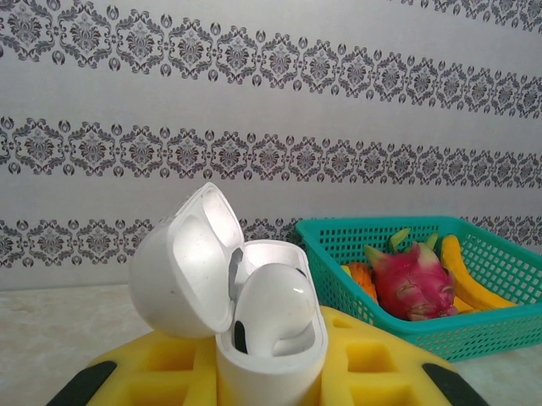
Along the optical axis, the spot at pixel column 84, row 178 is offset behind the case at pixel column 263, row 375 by 38.2 cm.
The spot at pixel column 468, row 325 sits 33.6 cm from the camera.
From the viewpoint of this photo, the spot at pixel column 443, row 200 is 62.4 cm away.
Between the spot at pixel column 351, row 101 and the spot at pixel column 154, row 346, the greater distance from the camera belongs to the spot at pixel column 351, row 101.
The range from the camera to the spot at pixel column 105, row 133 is 42.6 cm.
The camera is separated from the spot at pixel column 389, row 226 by 58.7 cm.
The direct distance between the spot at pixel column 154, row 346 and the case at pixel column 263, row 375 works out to 2.6 cm.
